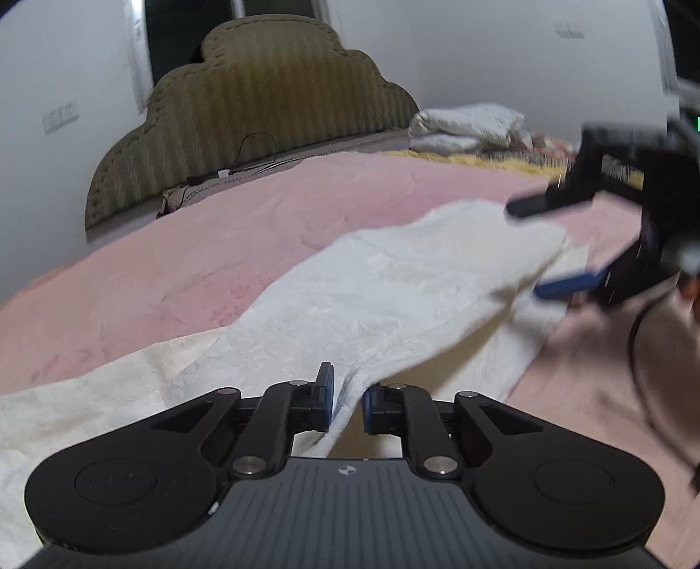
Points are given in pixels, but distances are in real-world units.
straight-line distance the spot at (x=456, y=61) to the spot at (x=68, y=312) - 222.0 cm.
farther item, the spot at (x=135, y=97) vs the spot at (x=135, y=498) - The spot at (x=135, y=97).
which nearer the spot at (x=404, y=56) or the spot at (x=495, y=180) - The spot at (x=495, y=180).
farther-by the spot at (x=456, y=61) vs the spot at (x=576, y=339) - 138.7 cm.
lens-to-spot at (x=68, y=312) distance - 35.5 cm.
